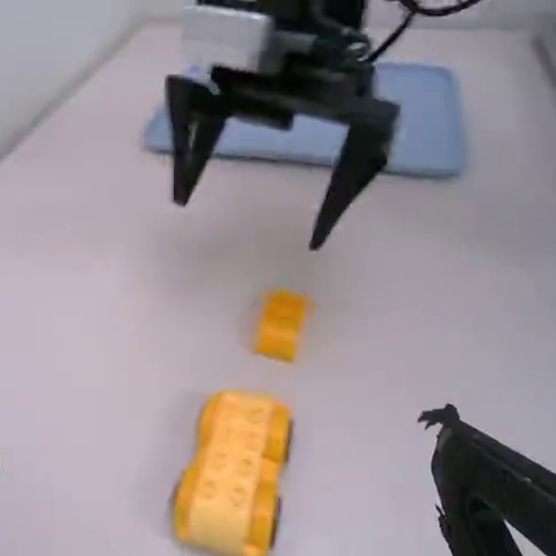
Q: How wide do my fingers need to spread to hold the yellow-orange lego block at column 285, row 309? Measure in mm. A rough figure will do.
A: 31 millimetres
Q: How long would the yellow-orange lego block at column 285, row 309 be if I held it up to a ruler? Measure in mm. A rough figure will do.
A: 53 millimetres
